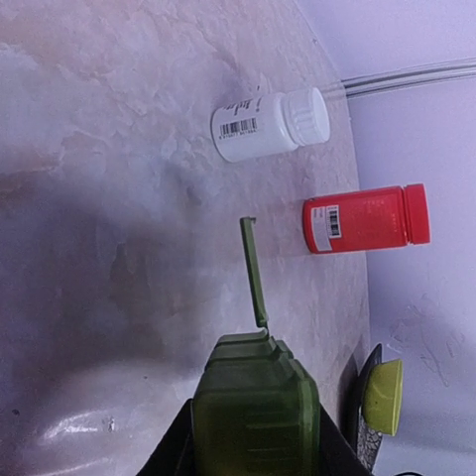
Looking at this photo's reflection in a mirror, which side of the picture is the round red cap seen at (418, 228) on, right or left?
left
If I tell someone standing where the camera is to look left of the small white bottle seen at (278, 123) to find the round red cap seen at (418, 228), is that correct advice?
no
In a photo editor, should I drag the small white bottle seen at (278, 123) right or left to bring it horizontally closer to the red-orange bottle seen at (379, 218)?
right
A rangefinder aimed at the small white bottle seen at (278, 123) accidentally measured the round red cap seen at (418, 228) instead. Is the resulting reading for the small white bottle seen at (278, 123) too high or too low?
too high
If the image centre were the origin and the x-axis pointed left, would the red-orange bottle seen at (379, 218)'s x value be positive or negative?
negative
If an editor dragged the two together until they overlapped, respecting occlusion by depth, which of the round red cap seen at (418, 228) or the small white bottle seen at (278, 123) would get covered?
the round red cap
